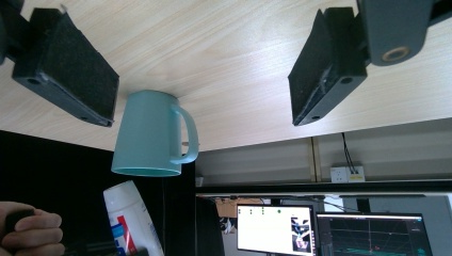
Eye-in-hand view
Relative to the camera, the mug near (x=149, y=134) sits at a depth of 274 mm.
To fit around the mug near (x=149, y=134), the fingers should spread 101 mm.
